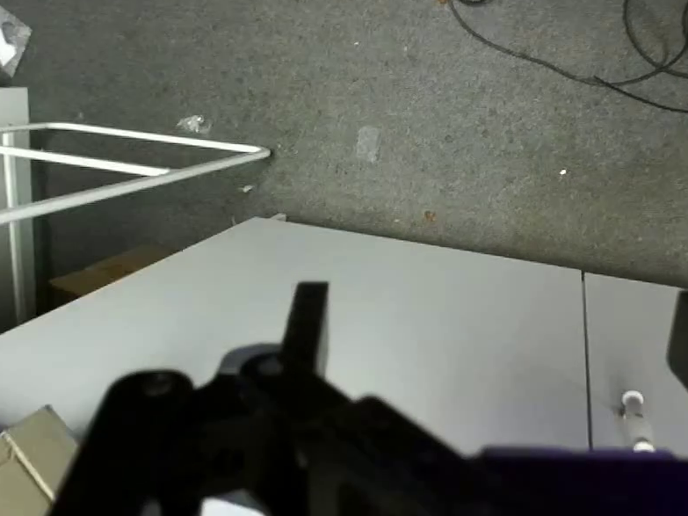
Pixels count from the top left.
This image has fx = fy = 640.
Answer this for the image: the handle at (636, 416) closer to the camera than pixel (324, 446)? no
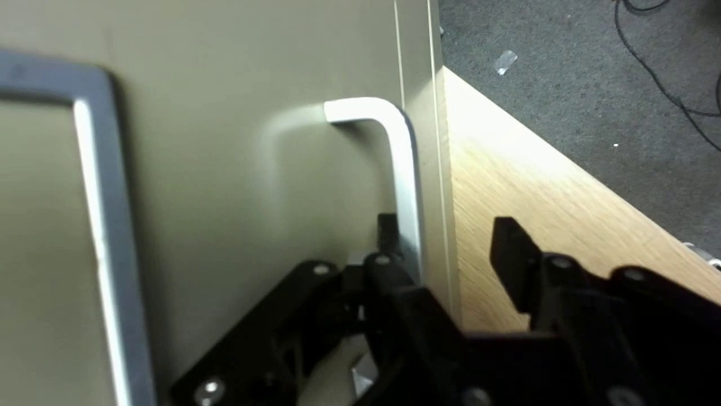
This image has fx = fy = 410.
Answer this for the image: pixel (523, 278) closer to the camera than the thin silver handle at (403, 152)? yes
